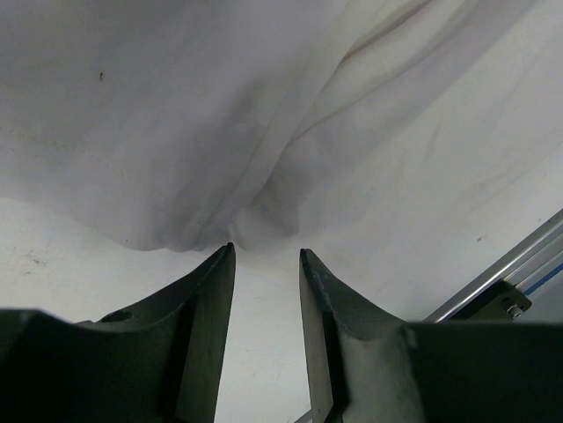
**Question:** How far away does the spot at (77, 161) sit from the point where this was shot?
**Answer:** 11.5 centimetres

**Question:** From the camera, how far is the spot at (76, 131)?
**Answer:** 10.8 centimetres

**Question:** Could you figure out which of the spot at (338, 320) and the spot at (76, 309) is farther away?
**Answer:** the spot at (76, 309)

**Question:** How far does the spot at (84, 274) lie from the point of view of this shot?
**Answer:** 14.7 centimetres

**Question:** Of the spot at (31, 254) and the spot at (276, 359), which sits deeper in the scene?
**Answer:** the spot at (276, 359)

